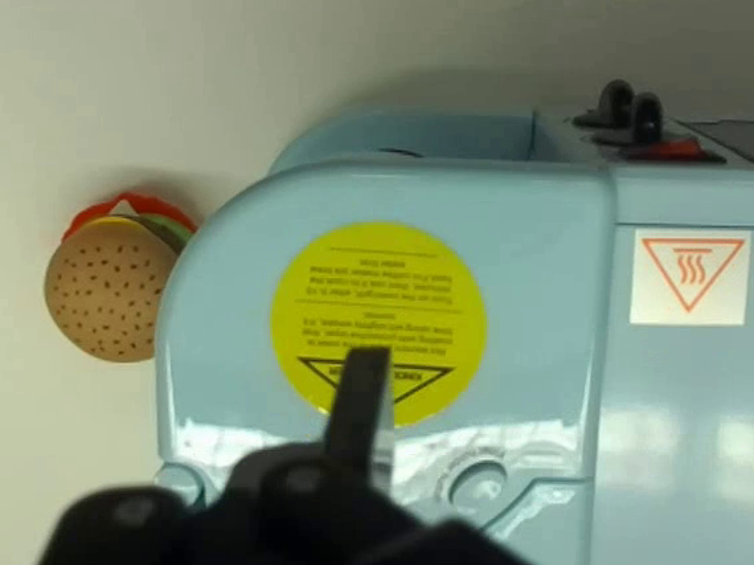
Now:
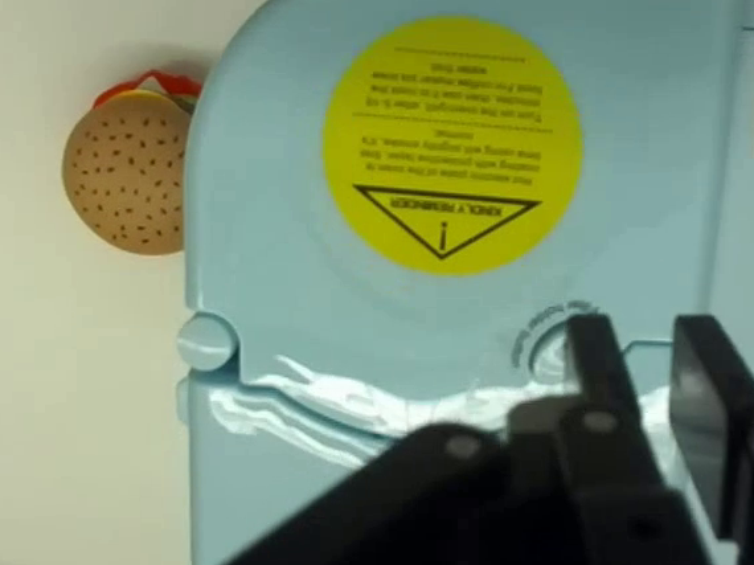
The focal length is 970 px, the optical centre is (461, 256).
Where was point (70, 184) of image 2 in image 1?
[52, 303]
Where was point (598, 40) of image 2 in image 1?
[496, 238]
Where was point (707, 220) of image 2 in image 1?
[592, 378]
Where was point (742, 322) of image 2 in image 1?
[626, 457]
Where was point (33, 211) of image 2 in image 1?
[17, 316]
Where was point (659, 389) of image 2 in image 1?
[558, 515]
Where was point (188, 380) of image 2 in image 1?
hidden
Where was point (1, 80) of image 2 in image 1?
out of view
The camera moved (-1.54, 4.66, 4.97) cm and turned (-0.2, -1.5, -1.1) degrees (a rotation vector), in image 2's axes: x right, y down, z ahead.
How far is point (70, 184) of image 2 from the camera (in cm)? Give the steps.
Match in image 1: (52, 303)
Lens distortion: small
Corrected for the turn = (52, 303) rotated by (0.2, 1.5, 1.1) degrees = (81, 292)
Parallax in y = 292 - 184 = 108 px
Pixels from centre = 292 - 256 = 36 px
Depth = (focal length × move down - pixels from centre × move ahead) / parallax = (970 × 4.66 - 36 × 4.97) / 108 = (4520.2 - 178.92) / 108 = 4341.28 / 108 = 40.2 cm
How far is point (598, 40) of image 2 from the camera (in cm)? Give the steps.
Match in image 1: (496, 238)
Lens distortion: small
Corrected for the turn = (496, 238) rotated by (0.2, 1.5, 1.1) degrees = (522, 236)
Parallax in y = 236 - 40 = 196 px
Pixels from centre = 236 - 256 = -20 px
Depth = (focal length × move down - pixels from centre × move ahead) / parallax = (970 × 4.66 - (-20) × 4.97) / 196 = (4520.2 - (-99.4)) / 196 = 4619.6 / 196 = 23.6 cm
